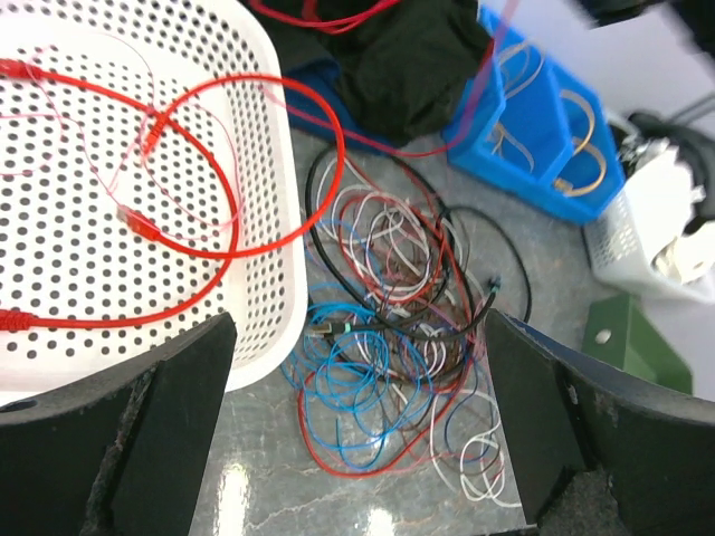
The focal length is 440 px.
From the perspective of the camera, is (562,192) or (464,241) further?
(562,192)

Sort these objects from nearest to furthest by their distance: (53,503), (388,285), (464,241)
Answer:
1. (53,503)
2. (388,285)
3. (464,241)

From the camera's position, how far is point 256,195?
388mm

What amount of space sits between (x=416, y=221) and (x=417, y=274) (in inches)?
2.83

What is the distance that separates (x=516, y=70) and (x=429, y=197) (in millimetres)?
319

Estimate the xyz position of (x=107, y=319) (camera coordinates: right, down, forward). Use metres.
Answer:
(-0.190, 0.037, 0.322)

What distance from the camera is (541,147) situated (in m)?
0.67

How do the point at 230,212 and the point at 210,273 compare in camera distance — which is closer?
the point at 210,273

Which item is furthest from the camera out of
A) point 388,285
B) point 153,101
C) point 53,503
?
point 388,285

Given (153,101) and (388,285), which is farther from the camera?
(388,285)

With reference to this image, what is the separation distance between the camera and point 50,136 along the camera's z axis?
13.45 inches

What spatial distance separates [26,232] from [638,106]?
1.02m

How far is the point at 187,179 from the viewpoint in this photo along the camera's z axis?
39.5 cm

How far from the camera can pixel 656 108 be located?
0.88m

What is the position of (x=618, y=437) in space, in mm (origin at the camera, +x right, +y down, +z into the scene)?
(42, 28, 71)

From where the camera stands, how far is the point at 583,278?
75.0 centimetres

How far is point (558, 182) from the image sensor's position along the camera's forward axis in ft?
2.23

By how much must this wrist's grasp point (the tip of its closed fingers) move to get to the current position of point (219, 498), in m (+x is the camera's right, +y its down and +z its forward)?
(-0.106, 0.152, 0.174)

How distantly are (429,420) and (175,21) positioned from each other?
0.46 m

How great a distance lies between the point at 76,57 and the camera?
1.234ft

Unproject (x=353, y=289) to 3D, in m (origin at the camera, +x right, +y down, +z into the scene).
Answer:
(-0.010, 0.020, 0.430)

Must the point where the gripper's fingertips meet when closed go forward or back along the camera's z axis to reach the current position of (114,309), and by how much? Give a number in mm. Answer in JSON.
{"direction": "forward", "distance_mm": 175}

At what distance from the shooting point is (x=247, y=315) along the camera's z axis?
0.37 metres

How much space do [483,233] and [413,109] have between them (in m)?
0.24

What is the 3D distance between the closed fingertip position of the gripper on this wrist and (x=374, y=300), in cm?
32.2

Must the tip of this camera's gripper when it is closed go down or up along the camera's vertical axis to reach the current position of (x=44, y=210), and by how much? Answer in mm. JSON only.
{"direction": "up", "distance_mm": 63}

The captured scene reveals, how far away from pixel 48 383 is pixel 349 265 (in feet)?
0.91
